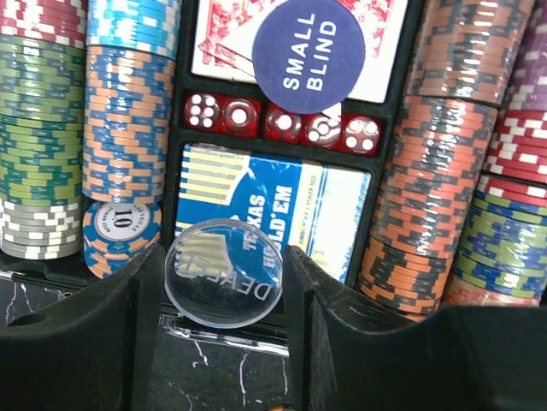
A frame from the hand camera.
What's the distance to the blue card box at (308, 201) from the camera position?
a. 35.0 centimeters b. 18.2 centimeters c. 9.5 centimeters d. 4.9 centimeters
b
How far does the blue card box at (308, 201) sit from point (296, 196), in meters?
0.006 meters.
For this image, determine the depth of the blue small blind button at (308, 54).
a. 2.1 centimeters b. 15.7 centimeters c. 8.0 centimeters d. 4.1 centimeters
b
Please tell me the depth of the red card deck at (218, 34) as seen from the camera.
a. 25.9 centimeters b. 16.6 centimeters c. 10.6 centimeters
b
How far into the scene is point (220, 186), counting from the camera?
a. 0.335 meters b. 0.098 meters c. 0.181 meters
c
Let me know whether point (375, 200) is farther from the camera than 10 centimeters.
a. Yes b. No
a
